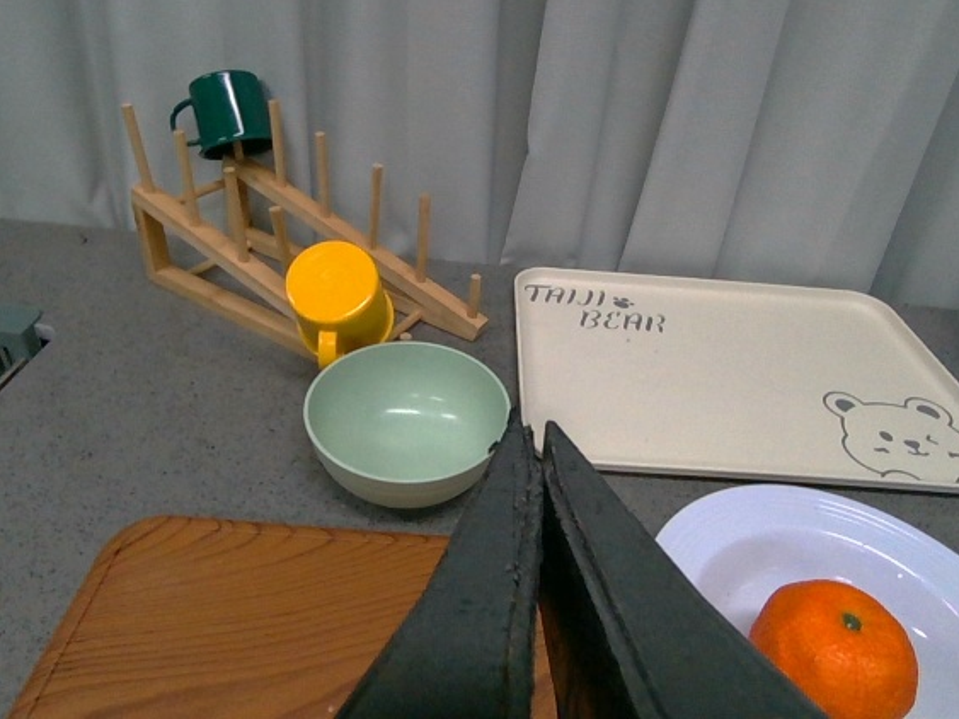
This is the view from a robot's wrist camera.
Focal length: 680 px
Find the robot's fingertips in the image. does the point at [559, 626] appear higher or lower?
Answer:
The point at [559, 626] is lower in the image.
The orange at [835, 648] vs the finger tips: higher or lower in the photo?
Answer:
The orange at [835, 648] is lower in the photo.
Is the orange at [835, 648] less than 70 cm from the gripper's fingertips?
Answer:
Yes.
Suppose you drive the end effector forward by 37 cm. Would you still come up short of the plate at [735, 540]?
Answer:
No.
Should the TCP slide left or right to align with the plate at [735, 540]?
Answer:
Pretty sure it's right.
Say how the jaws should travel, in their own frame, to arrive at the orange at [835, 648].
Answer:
Shift 16.3 cm to the right, 22.0 cm down and 11.5 cm forward.
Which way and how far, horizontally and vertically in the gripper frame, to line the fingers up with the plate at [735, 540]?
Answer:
Aligning the claw with the plate at [735, 540] in the tool frame takes 16.0 cm to the right and 26.1 cm down.
